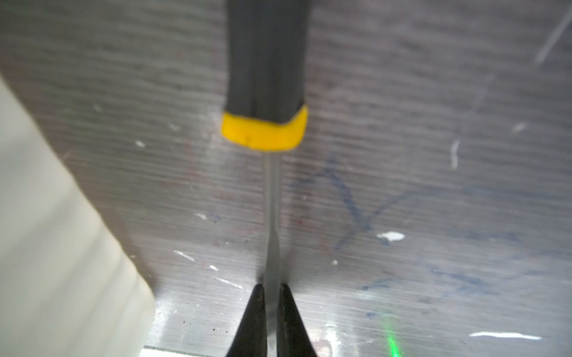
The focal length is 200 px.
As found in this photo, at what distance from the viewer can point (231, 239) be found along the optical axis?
7.4 centimetres

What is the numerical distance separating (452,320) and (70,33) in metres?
0.165

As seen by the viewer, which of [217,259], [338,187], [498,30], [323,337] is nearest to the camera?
[498,30]

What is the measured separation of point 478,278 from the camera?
7.4cm

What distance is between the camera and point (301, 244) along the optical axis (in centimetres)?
7.2

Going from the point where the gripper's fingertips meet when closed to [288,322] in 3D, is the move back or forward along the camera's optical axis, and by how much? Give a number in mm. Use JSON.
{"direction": "back", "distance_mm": 27}

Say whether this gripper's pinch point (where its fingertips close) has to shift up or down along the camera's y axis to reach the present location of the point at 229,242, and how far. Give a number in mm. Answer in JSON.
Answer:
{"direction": "up", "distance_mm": 29}

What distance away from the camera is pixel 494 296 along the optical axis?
80mm

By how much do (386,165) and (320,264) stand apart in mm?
46

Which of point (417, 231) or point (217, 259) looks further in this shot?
point (217, 259)

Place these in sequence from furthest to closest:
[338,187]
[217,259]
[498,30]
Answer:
[217,259] > [338,187] > [498,30]

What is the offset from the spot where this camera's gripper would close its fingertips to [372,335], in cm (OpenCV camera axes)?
(5.8, 3.7, 2.5)

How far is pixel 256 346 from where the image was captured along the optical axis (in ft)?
0.203

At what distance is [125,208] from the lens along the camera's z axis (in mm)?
68

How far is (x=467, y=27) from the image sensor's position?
0.106ft

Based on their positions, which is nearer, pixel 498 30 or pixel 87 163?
pixel 498 30

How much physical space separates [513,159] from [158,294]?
151 millimetres

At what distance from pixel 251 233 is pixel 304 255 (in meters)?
0.022

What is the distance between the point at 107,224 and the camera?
0.246 ft

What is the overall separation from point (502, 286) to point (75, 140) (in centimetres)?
14.7

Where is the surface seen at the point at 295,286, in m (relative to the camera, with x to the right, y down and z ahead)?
(0.009, 0.046, 0.092)

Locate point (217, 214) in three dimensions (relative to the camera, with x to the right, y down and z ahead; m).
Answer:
(-0.019, 0.010, 0.066)

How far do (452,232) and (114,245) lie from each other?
0.119m

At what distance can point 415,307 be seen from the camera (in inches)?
3.65

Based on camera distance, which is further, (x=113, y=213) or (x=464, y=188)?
(x=113, y=213)

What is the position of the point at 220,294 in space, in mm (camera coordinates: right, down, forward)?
(-29, 56, 105)

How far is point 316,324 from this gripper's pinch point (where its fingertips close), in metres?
0.043
